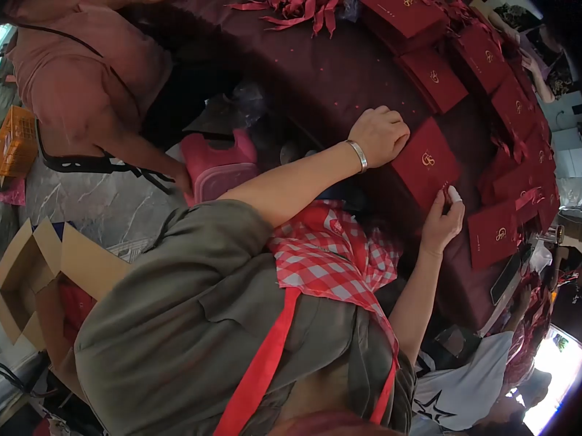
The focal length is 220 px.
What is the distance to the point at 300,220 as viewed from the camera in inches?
15.65

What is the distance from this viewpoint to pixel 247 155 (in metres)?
0.679

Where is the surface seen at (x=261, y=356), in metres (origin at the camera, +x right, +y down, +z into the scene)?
(-0.019, 0.097, 0.134)

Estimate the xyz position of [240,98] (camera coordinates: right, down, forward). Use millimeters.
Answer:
(-147, -371, 608)

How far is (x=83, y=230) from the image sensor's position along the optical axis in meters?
1.096

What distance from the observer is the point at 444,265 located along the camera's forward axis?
40.1cm

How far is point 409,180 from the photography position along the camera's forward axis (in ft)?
1.130

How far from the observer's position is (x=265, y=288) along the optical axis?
0.189 metres

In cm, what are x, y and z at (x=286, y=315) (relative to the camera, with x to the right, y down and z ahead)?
(-0.3, 7.6, 16.2)

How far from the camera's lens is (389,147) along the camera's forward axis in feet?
1.023

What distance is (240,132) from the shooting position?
2.269ft

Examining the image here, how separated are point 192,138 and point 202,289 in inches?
24.11

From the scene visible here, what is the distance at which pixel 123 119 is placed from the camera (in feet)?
1.338

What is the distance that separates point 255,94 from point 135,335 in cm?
62.7

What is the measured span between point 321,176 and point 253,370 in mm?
265
